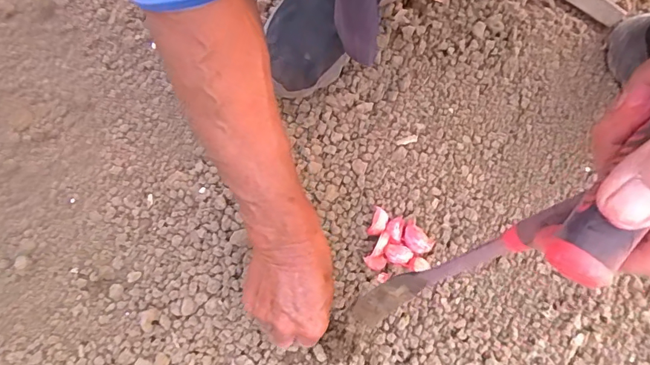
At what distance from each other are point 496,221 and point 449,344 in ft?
0.474

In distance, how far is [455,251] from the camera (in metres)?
0.499

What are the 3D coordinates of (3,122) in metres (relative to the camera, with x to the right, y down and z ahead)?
(-0.387, -0.072, 0.511)

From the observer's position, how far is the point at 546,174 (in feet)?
1.722

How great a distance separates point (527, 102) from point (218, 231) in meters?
0.397

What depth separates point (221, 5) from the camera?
0.286m

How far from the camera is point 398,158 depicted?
1.731 ft

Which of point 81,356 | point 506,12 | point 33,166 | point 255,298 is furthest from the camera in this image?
point 506,12

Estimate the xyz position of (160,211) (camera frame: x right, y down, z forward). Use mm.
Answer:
(-188, 33, 500)

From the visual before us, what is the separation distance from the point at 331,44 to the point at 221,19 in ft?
0.732

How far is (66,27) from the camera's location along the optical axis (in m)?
0.547

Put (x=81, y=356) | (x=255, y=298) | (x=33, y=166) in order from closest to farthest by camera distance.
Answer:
1. (x=255, y=298)
2. (x=81, y=356)
3. (x=33, y=166)

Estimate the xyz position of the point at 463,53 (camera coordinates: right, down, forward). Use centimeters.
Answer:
(16.9, -16.0, 55.8)

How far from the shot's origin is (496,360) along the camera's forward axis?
0.461 meters

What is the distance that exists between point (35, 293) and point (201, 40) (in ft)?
1.226

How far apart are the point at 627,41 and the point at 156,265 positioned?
59.7 centimetres

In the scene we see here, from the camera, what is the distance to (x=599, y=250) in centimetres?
17.6

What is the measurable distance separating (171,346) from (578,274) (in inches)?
16.04

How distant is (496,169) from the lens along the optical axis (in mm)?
527

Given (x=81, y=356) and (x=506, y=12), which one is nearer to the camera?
(x=81, y=356)

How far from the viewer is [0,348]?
45.8 cm

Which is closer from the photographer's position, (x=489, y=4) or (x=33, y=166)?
(x=33, y=166)
